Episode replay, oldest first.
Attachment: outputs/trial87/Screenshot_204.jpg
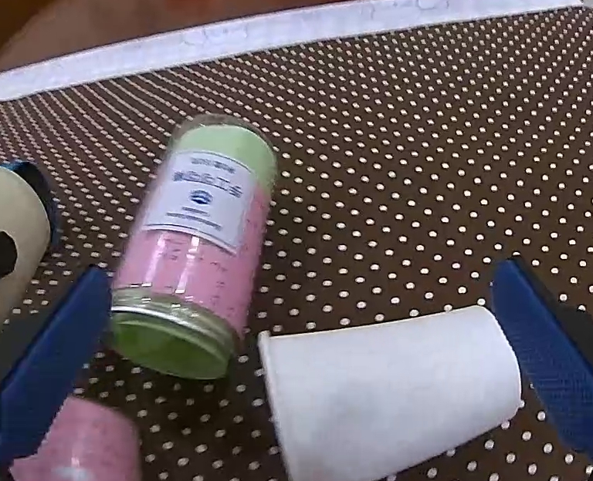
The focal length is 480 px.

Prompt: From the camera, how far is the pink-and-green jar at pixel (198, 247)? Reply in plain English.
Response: 210 mm or so.

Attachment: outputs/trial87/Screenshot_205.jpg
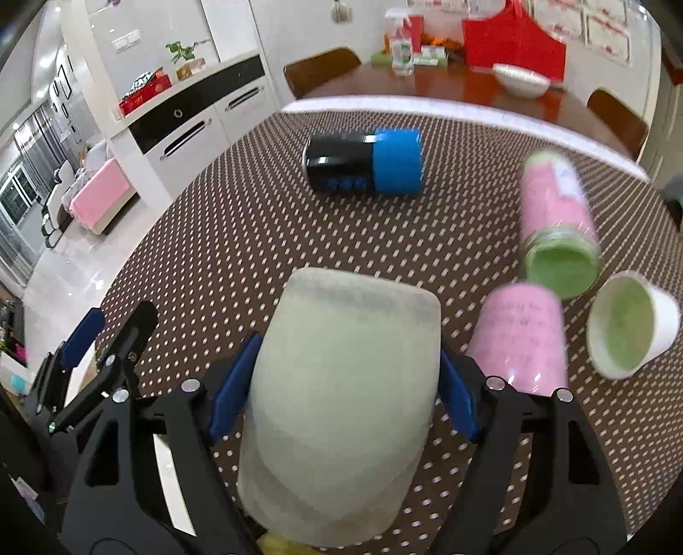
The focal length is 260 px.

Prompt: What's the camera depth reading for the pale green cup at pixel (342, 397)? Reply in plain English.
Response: Estimated at 73 mm.

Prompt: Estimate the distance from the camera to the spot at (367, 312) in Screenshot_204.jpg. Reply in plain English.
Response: Depth: 242 mm.

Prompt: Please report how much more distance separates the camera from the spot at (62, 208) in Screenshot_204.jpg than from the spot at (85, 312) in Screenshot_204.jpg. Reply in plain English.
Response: It's 243 mm farther away.

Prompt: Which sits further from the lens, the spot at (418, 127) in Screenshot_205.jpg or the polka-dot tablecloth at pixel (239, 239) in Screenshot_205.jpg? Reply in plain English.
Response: The spot at (418, 127) in Screenshot_205.jpg, I'd say.

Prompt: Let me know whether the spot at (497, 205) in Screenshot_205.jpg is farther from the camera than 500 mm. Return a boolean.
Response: false

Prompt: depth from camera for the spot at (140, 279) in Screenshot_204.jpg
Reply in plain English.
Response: Looks like 200 mm.

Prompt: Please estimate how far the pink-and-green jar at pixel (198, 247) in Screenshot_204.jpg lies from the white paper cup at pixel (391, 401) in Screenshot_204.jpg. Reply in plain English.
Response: Roughly 107 mm.

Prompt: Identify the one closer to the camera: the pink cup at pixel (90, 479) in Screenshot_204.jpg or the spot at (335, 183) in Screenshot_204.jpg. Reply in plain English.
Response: Going with the pink cup at pixel (90, 479) in Screenshot_204.jpg.

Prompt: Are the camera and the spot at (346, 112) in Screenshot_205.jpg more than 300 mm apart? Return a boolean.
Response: true

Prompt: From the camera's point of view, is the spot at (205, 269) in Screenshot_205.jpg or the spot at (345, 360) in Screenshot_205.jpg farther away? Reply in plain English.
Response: The spot at (205, 269) in Screenshot_205.jpg is further away.

